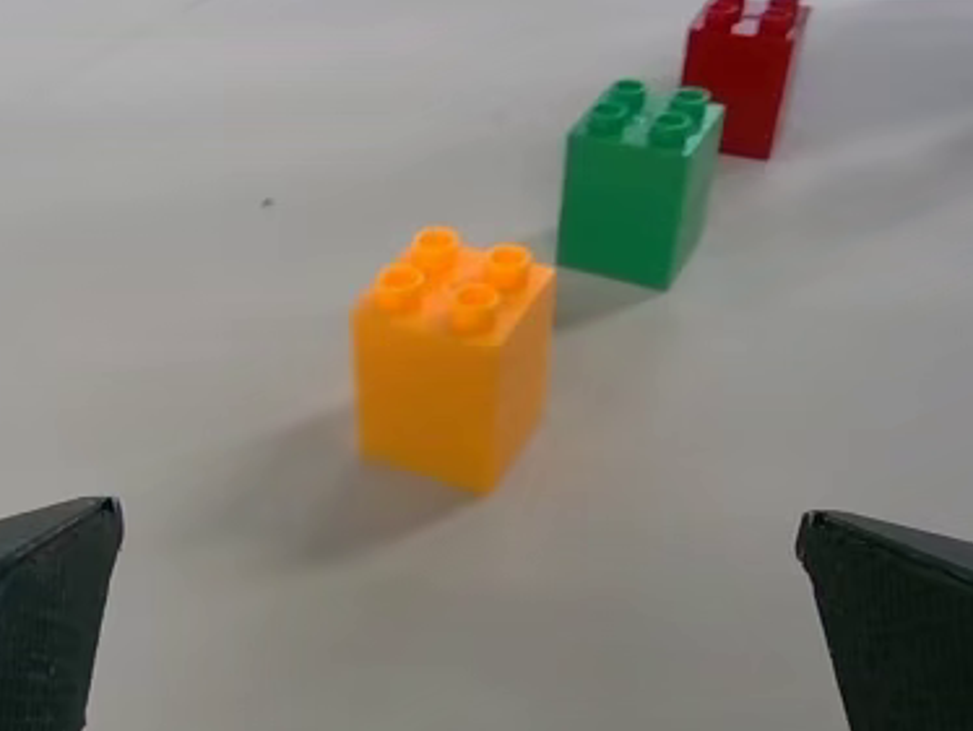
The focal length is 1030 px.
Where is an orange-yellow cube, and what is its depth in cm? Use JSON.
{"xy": [451, 329], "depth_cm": 18.8}
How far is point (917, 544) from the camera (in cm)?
8.7
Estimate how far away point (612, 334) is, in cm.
25.2
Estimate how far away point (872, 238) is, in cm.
27.9
